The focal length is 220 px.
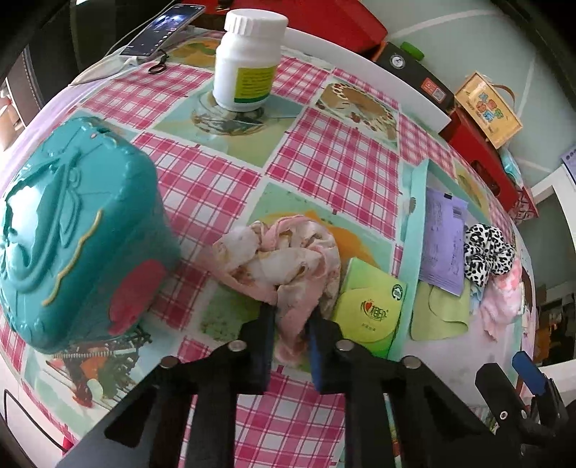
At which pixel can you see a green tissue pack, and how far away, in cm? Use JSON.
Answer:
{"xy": [370, 309], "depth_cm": 12.0}

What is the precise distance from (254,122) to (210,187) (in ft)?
0.279

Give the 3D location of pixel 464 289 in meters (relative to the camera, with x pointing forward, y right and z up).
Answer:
(0.152, 0.162, -0.038)

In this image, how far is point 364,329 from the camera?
4.55 inches

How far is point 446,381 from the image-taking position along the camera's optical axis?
0.459 feet

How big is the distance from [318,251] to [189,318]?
3.31 inches

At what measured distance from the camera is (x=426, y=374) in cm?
5.3

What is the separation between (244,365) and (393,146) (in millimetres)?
270

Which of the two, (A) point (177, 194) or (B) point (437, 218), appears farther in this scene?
(B) point (437, 218)

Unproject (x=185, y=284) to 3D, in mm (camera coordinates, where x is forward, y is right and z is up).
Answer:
(122, -61, -22)

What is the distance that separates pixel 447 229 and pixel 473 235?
36mm

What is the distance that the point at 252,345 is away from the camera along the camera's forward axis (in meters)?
0.077

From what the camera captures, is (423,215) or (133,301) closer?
(133,301)

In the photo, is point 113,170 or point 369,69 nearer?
point 113,170

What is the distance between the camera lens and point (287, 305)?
10.4 cm

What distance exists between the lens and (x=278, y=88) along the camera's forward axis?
21.2 cm

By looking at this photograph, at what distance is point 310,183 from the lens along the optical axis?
17.0 centimetres

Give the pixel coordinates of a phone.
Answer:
(162,28)

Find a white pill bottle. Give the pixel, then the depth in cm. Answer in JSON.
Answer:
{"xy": [248, 61], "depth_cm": 12.7}

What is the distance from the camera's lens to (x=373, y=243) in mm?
167

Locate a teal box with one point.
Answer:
(72, 245)

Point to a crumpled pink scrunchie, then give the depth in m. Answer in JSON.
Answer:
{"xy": [284, 259], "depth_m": 0.109}
